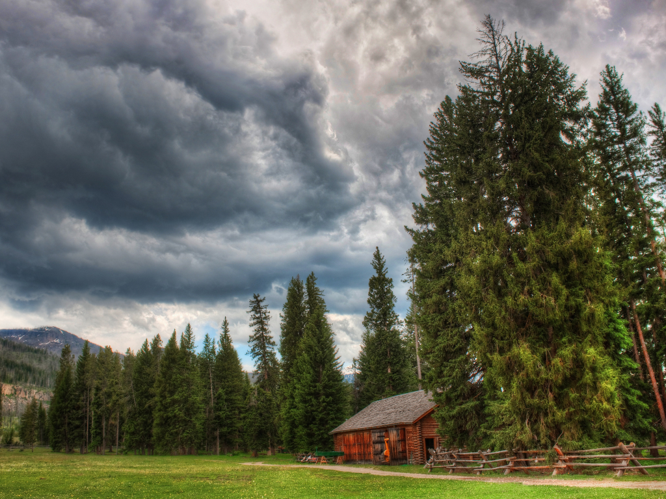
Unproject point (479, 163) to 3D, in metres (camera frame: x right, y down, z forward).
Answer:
(8.96, -5.28, 24.86)

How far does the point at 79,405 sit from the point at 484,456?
75.3 meters

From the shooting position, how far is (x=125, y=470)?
25342 mm

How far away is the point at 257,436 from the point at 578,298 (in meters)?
44.7

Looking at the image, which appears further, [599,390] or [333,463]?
[333,463]

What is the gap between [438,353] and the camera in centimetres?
2500

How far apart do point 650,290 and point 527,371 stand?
1434 centimetres

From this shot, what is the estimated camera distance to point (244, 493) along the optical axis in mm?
13786

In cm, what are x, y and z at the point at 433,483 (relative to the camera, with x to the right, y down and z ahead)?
(419, 986, 1691)

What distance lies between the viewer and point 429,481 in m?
18.0

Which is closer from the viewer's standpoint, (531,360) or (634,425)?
(531,360)

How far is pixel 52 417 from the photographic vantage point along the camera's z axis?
2839 inches

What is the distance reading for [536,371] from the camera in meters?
19.1

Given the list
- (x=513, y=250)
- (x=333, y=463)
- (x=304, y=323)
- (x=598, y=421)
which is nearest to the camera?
(x=598, y=421)

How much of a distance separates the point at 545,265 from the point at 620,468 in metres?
9.08

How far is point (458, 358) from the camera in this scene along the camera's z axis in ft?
78.9

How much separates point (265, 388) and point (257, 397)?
1.87 m

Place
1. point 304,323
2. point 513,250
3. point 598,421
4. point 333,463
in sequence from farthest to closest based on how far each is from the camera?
point 304,323, point 333,463, point 513,250, point 598,421

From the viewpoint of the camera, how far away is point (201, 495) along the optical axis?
1330 centimetres

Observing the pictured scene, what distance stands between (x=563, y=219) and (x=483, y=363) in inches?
338

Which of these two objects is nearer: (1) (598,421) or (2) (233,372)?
(1) (598,421)

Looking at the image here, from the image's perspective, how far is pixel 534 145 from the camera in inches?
871

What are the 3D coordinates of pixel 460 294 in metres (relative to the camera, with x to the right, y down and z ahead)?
(7.43, 2.67, 23.74)
